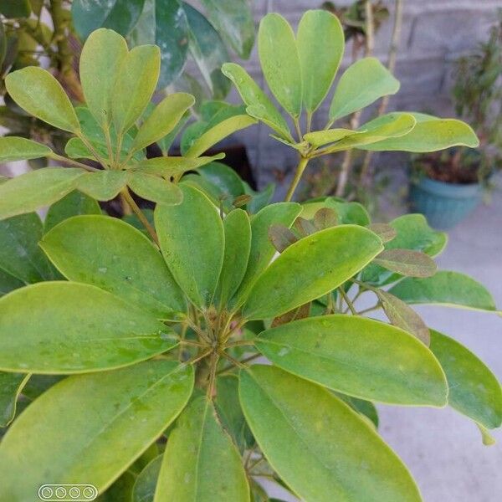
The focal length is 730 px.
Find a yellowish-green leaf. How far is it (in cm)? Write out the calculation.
Pixel: (42, 97)
Opposite edges: (12, 72), (79, 129)
Apparent span = √((79 − 12)² + (129 − 72)²) = 88 px
Real span ≈ 5.4 cm
Distance = focal length × real span ÷ apparent span = 730 × 5.4 ÷ 88 = 44.8 cm
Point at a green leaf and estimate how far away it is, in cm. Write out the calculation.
Pixel: (358, 360)
Opposite edges: (261, 333), (445, 381)
Apparent span = √((445 − 261)² + (381 − 333)²) = 190 px
Real span ≈ 11.1 cm
Distance = focal length × real span ÷ apparent span = 730 × 11.1 ÷ 190 = 42.6 cm
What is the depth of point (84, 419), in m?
0.406
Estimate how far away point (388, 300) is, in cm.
47.7
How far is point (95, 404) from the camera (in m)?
0.414
